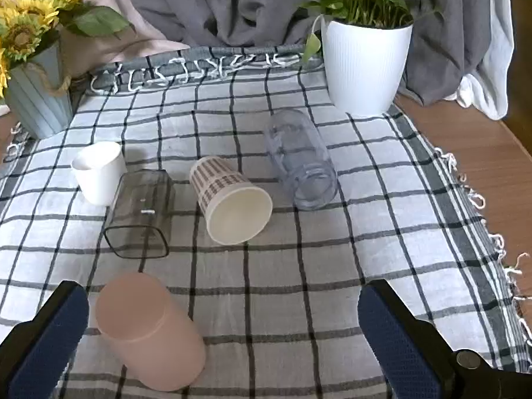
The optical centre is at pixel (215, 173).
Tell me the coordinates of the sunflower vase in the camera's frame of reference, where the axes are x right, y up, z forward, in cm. (-30.7, 17.9, 48.5)
